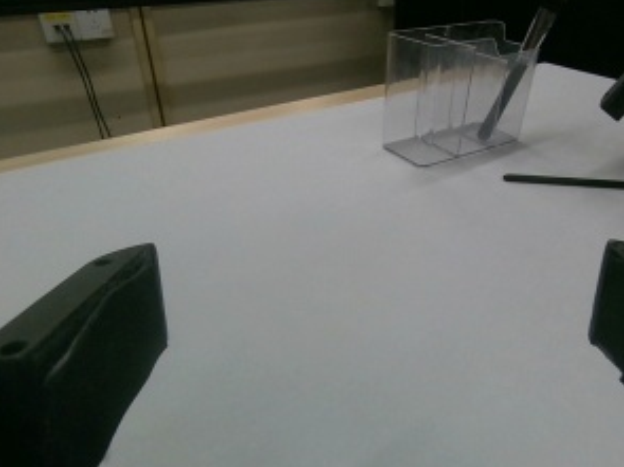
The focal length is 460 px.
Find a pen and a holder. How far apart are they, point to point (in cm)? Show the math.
Pen: at (515, 178), depth ≈ 37.1 cm
Holder: at (462, 72), depth ≈ 35.9 cm
Gap across the image ≈ 9.4 cm
Depth gap = 37.1 - 35.9 = 1.2 cm
Straight-line distance = sqrt(gap across the image^2 + depth gap^2) = sqrt(9.4^2 + 1.2^2) = 9.5 cm
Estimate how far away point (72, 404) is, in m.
0.06
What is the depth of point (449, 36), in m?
0.41
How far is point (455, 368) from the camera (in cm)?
21.3
